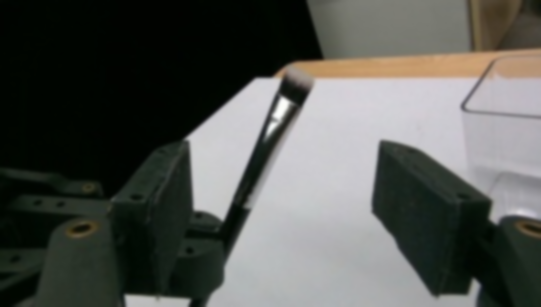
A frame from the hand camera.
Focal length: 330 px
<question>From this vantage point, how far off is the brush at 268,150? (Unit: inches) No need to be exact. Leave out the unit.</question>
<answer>4</answer>
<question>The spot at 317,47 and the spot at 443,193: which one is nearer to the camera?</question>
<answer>spot at 443,193</answer>
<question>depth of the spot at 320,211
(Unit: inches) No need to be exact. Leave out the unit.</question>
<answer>12</answer>
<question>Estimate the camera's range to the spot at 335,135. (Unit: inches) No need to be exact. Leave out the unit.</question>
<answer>15</answer>
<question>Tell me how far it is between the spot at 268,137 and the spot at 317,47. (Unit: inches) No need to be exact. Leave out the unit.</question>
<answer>62</answer>
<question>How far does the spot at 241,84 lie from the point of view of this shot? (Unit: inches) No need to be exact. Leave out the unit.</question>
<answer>64</answer>
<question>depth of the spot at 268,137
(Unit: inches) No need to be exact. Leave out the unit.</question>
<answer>4</answer>
